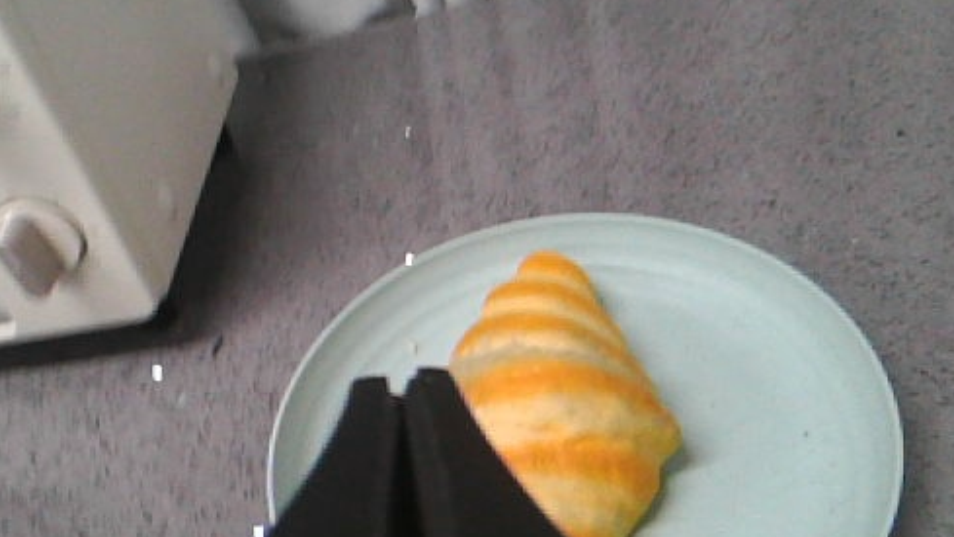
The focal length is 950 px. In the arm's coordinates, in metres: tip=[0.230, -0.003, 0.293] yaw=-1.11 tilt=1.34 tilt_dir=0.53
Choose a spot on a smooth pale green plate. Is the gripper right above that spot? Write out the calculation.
Smooth pale green plate: pixel (763, 536)
Spot straight below the gripper: below the picture
Error right in the picture ~ 0.059 m
Error up in the picture ~ 0.100 m
Picture right, in the arm's axes = (cos(yaw), sin(yaw)) = (cos(-1.11), sin(-1.11)) = (0.445, -0.896)
Picture up, in the arm's axes = (-sin(yaw), cos(yaw)) = (0.896, 0.445)
Move = error right * picture right + error up * picture up = 0.059 * (0.445, -0.896) + 0.100 * (0.896, 0.445) = (0.116, -0.008) m
New position = tip + move = (0.230, -0.003) + (0.116, -0.008) = (0.346, -0.011) m
Distance to move = sqrt(0.116**2 + (-0.008)**2) = 0.116 m
Lined up (within 0.02 m)? 0.116 >= 0.02, so no
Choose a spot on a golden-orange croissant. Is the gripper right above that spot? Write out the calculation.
Golden-orange croissant: pixel (560, 395)
Spot straight below the gripper: below the picture
Error right in the picture ~ 0.011 m
Error up in the picture ~ 0.125 m
Picture right, in the arm's axes = (cos(yaw), sin(yaw)) = (cos(-1.11), sin(-1.11)) = (0.445, -0.896)
Picture up, in the arm's axes = (-sin(yaw), cos(yaw)) = (0.896, 0.445)
Move = error right * picture right + error up * picture up = 0.011 * (0.445, -0.896) + 0.125 * (0.896, 0.445) = (0.117, 0.046) m
New position = tip + move = (0.230, -0.003) + (0.117, 0.046) = (0.347, 0.043) m
Distance to move = sqrt(0.117**2 + 0.046**2) = 0.126 m
Lined up (within 0.02 m)? 0.126 >= 0.02, so no
